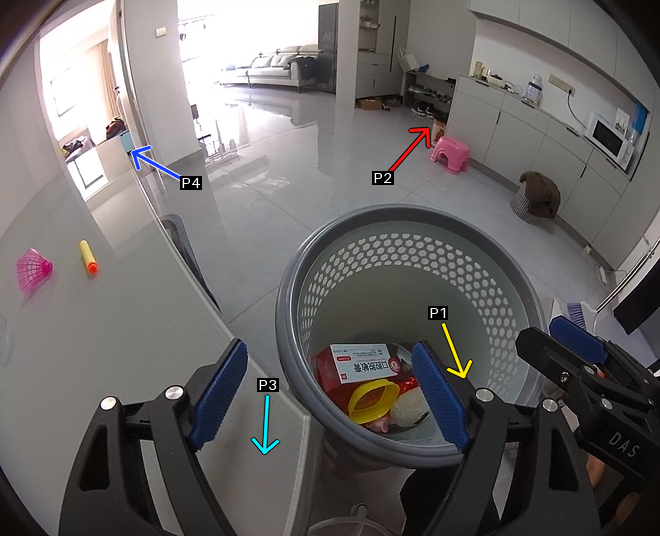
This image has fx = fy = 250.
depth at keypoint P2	248 centimeters
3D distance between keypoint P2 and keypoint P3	322 centimeters
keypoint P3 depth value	11 centimeters
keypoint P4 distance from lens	221 centimeters
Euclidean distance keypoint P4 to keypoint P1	371 centimeters
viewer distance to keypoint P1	8 centimeters
